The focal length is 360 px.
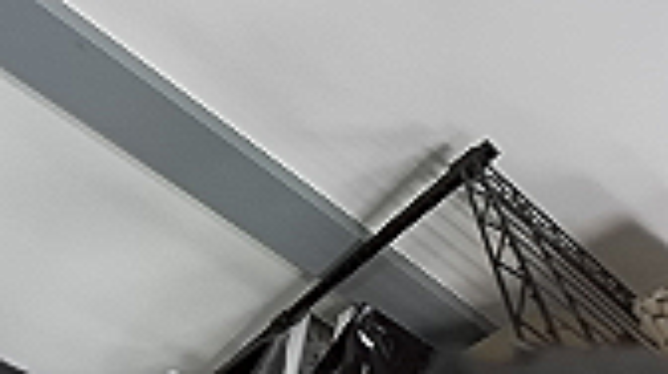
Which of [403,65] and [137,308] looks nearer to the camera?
[403,65]

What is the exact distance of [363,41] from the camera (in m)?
0.462

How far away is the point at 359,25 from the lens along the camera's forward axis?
45.4 cm

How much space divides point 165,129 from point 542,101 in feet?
1.754

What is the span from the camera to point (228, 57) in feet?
1.628

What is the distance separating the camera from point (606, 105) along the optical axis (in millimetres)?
455

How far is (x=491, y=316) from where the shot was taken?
2.130 feet

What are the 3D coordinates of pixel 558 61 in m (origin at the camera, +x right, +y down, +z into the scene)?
(0.284, -0.167, 0.438)

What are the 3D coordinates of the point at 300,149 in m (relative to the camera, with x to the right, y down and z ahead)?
(-0.045, -0.073, 0.549)

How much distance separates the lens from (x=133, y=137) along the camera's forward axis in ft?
1.824

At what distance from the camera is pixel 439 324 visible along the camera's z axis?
643mm

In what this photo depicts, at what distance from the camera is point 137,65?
50.8cm

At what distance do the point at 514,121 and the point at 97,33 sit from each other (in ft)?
1.938

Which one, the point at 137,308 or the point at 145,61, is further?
the point at 137,308

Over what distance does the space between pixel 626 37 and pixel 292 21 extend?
15.84 inches

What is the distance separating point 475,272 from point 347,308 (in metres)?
0.241

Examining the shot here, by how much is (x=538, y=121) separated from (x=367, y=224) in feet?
0.949

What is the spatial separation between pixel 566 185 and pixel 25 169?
927 millimetres

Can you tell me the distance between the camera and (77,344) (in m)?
0.953

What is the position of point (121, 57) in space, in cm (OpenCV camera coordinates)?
(-29.4, -19.7, 50.2)
